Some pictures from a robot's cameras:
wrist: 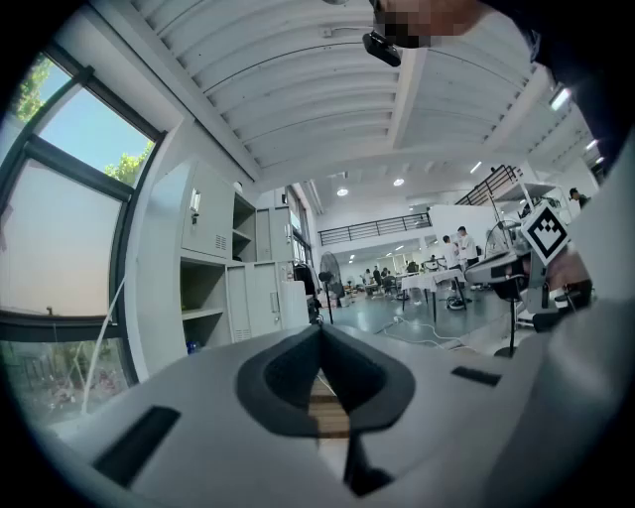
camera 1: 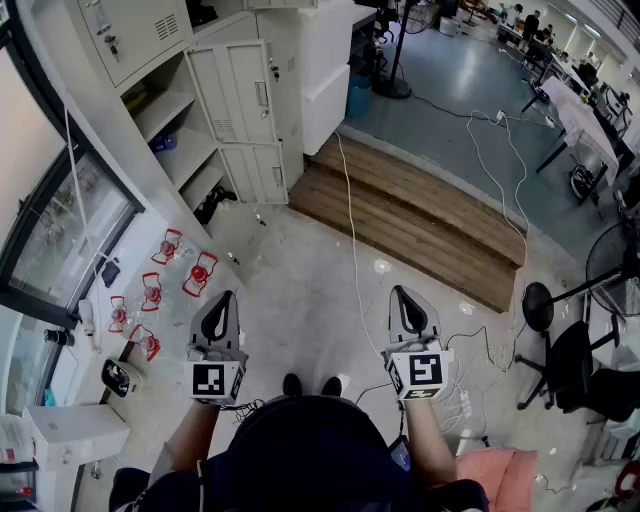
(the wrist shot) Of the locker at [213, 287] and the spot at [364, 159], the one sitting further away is the spot at [364, 159].
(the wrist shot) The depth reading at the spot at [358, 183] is 5.59 meters.
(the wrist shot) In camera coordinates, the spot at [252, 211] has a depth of 1.03 meters.
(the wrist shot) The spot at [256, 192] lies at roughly 1.94 meters from the camera.
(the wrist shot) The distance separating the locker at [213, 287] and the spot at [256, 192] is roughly 1.67 meters.
